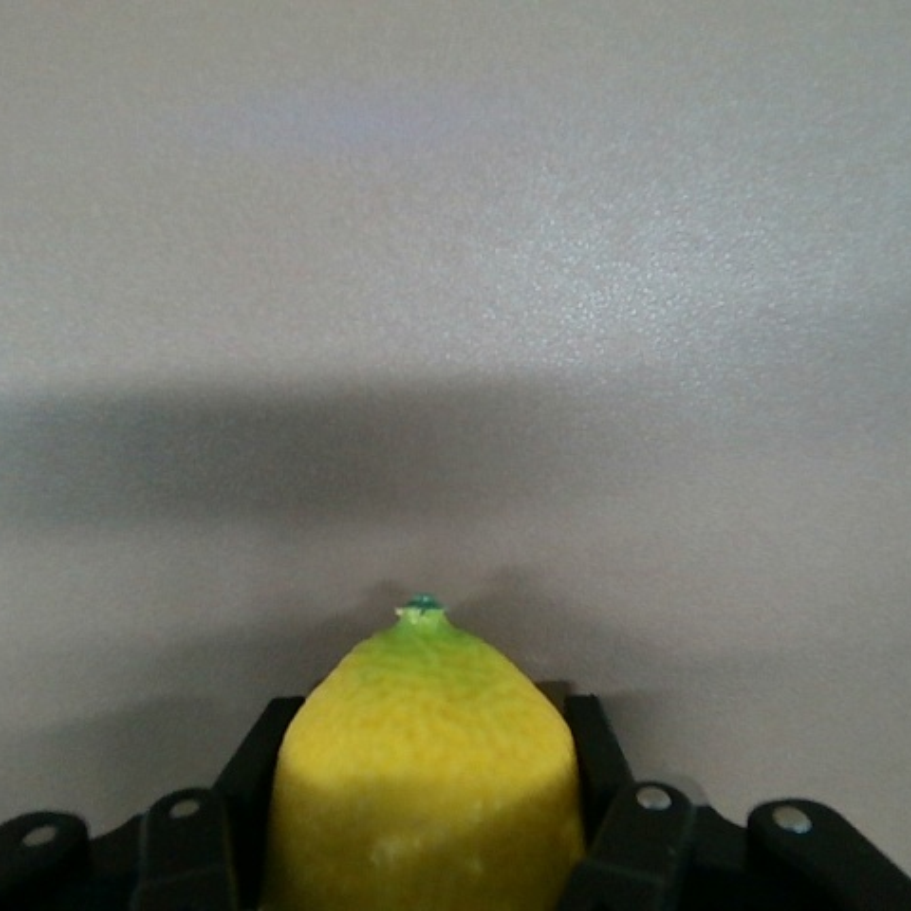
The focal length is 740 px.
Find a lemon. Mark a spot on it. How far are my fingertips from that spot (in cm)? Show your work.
Where the fingertips would meet: pixel (436, 726), depth: about 16.4 cm
Lemon: pixel (427, 773), depth: about 10.9 cm
Ahead = object depth - fingertip depth = 10.9 - 16.4 = -5.5 cm
Right of the fingertips: about 0.2 cm
Down from the fingertips: about -1.3 cm
Straight-line distance = sqrt(ahead^2 + right^2 + down^2) = sqrt((-5.5)^2 + 0.2^2 + (-1.3)^2) = 5.7 cm
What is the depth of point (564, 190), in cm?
14.2
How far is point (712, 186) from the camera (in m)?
0.142
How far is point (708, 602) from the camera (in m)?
0.153
